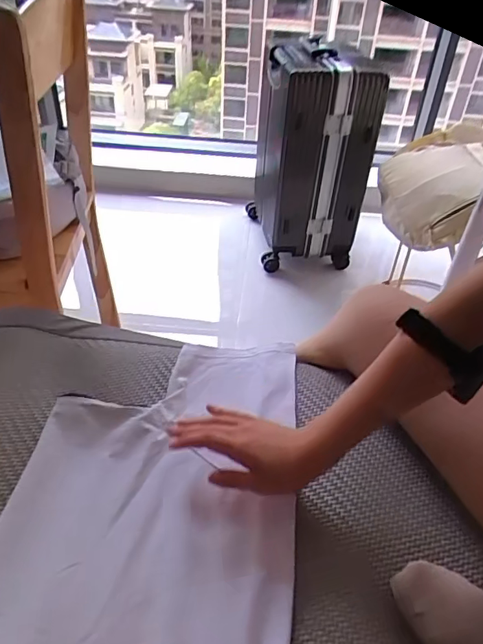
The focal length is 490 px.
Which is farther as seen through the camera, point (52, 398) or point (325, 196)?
point (325, 196)

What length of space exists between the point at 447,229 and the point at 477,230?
28.6cm

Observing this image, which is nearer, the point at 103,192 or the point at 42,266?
the point at 42,266

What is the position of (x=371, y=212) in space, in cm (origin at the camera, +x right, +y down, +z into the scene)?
(51.7, -43.7, 195.8)

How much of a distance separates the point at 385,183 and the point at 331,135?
0.24 metres

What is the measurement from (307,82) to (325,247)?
1.731 feet

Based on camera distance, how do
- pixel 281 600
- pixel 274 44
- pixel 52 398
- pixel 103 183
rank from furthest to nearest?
pixel 103 183 > pixel 274 44 > pixel 52 398 > pixel 281 600

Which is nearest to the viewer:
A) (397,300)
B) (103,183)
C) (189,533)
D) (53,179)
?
(189,533)

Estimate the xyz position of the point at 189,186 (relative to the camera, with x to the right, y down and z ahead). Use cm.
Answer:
(-23.0, -59.9, 217.4)

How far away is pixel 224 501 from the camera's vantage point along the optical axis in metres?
0.49

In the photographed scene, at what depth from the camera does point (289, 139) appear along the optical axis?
1407 millimetres

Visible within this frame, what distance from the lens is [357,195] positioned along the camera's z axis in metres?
1.55

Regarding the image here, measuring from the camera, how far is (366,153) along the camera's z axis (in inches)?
56.84

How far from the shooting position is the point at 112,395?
0.61m

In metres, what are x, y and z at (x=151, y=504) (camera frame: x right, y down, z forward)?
(-0.092, 0.187, 0.504)

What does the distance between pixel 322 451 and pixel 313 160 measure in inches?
46.75

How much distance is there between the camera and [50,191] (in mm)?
899

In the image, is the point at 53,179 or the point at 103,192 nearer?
the point at 53,179

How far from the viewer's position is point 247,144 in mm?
2186

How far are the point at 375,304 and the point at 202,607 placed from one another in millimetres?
413

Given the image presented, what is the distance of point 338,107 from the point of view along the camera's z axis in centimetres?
137.3

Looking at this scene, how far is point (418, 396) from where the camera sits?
451 mm

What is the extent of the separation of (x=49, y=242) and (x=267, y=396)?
1.789ft
